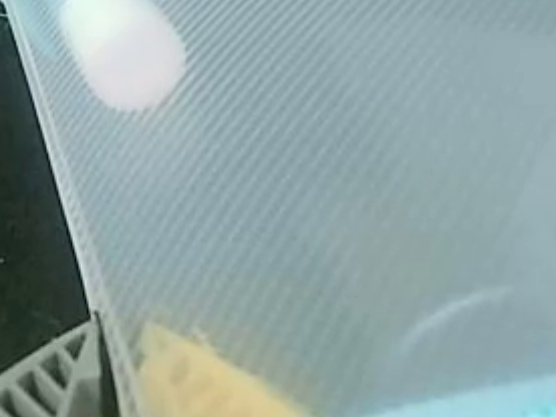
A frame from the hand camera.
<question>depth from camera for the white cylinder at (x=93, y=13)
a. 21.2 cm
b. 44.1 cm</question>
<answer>a.</answer>
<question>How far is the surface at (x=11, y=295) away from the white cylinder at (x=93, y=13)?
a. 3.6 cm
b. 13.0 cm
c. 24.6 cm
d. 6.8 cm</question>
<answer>d.</answer>
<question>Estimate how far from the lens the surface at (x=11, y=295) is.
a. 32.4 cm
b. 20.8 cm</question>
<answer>b.</answer>
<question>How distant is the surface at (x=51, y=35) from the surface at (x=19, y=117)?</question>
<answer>2.1 cm</answer>
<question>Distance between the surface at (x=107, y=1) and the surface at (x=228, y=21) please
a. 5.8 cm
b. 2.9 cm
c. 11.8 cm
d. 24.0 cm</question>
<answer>b.</answer>
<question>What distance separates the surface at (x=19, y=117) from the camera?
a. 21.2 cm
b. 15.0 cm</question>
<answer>a.</answer>
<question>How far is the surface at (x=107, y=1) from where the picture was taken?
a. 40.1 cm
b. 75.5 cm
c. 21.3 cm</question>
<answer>c.</answer>
